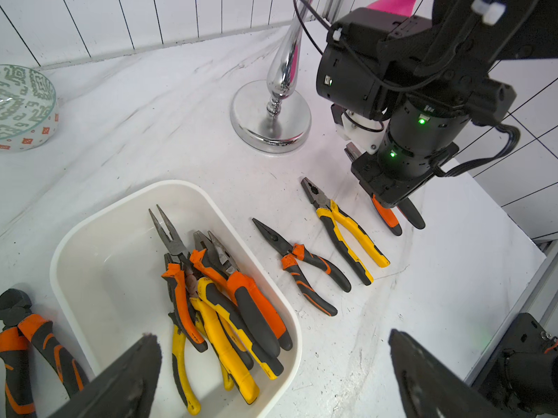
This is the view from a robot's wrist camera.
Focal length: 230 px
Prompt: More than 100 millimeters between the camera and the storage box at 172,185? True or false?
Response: True

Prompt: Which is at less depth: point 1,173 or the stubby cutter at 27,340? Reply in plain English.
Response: the stubby cutter at 27,340

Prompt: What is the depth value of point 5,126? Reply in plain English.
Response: 301 millimeters from the camera.

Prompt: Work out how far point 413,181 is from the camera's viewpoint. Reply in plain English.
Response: About 254 millimeters from the camera.

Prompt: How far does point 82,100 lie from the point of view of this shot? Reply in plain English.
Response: I'd say 350 millimeters.

